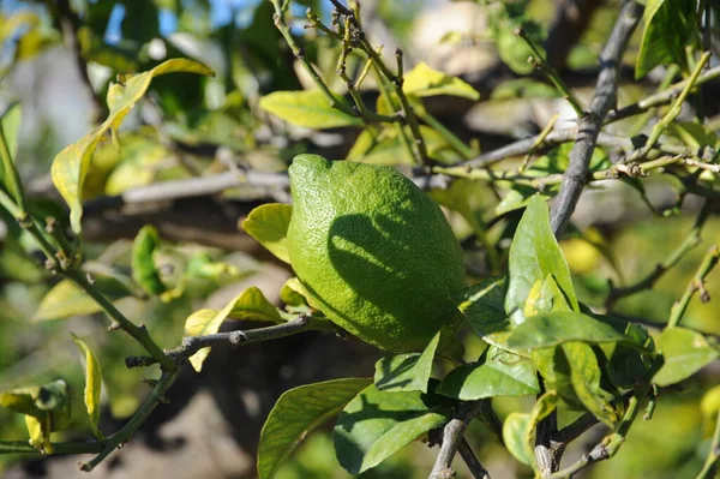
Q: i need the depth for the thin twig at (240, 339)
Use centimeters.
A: It's about 40.8 centimeters away.
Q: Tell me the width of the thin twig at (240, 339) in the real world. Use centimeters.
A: Best guess: 0.4 centimeters.
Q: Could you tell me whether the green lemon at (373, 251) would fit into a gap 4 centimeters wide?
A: No
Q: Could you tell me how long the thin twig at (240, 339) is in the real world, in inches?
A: Best guess, 2.9 inches.
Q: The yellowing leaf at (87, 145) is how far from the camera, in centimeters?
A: The yellowing leaf at (87, 145) sits about 42.3 centimeters away.
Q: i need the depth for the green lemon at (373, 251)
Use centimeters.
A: Maybe 42.3 centimeters.
